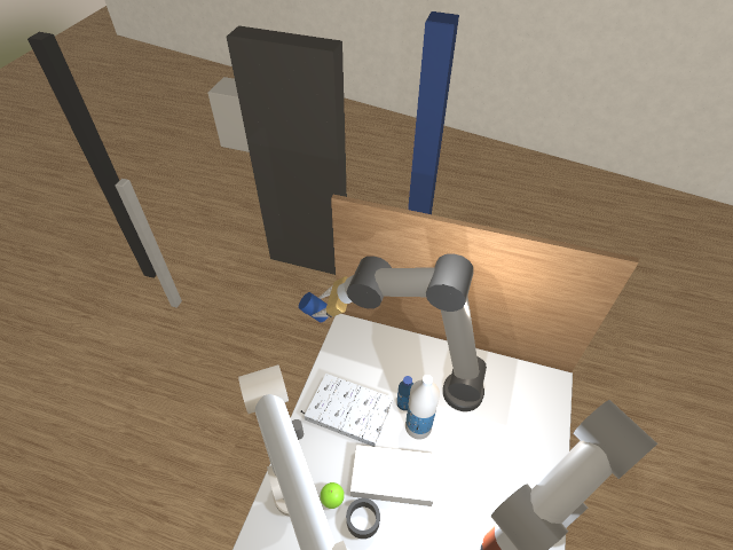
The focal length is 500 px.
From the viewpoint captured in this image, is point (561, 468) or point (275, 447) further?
point (275, 447)

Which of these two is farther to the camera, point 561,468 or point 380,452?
point 380,452

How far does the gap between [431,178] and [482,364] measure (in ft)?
3.72

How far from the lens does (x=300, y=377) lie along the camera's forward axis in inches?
103.66

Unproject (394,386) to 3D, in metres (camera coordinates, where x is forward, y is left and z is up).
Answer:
(1.756, -0.099, -0.392)

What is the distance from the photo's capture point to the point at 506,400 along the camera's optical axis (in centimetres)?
172.4

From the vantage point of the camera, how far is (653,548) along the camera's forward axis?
2108mm

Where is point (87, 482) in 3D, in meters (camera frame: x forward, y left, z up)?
(2.268, 1.266, -0.943)

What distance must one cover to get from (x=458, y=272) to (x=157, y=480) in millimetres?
1803

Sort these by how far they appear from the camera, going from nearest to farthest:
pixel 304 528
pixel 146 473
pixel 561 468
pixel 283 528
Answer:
pixel 561 468 → pixel 304 528 → pixel 283 528 → pixel 146 473

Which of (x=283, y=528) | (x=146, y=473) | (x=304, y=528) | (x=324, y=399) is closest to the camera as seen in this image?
(x=304, y=528)

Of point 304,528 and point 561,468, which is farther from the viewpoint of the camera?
point 304,528

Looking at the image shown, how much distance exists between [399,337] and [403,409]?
0.979 ft

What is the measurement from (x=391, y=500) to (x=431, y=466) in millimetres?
154

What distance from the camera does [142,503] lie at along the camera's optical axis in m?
2.21

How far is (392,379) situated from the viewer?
177.4cm

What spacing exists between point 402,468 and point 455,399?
30.4 centimetres

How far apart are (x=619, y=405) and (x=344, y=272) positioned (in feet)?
5.51

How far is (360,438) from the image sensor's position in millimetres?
1604

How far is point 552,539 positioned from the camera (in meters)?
0.91

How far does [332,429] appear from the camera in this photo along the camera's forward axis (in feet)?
5.37

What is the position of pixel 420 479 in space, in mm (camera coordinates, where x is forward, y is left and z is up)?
(1495, -163, -612)

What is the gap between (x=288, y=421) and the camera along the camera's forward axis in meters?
1.16
